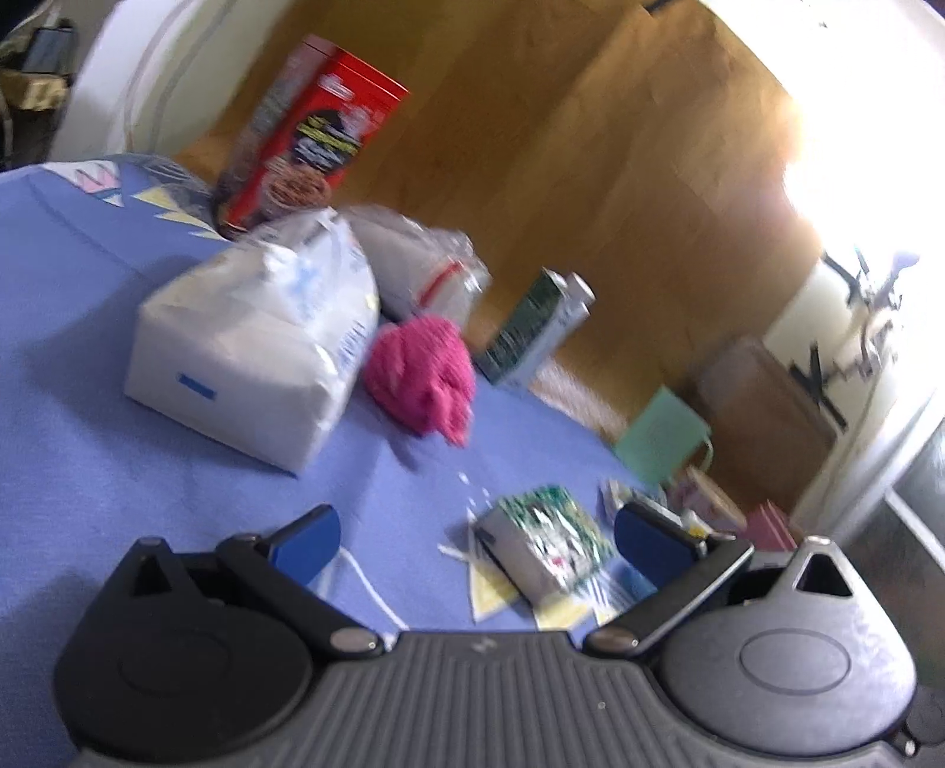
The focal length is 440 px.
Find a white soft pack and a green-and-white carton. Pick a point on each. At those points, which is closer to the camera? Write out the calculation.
White soft pack: at (253, 348), depth ≈ 13.3 cm
Green-and-white carton: at (532, 327), depth ≈ 40.5 cm
Depths: 13.3 < 40.5
Answer: white soft pack
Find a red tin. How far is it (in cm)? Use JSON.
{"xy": [308, 136], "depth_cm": 28.1}
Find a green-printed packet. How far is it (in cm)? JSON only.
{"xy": [547, 540], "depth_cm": 20.5}
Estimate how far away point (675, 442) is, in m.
0.47
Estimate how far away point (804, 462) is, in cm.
57.9
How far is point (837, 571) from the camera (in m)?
0.06
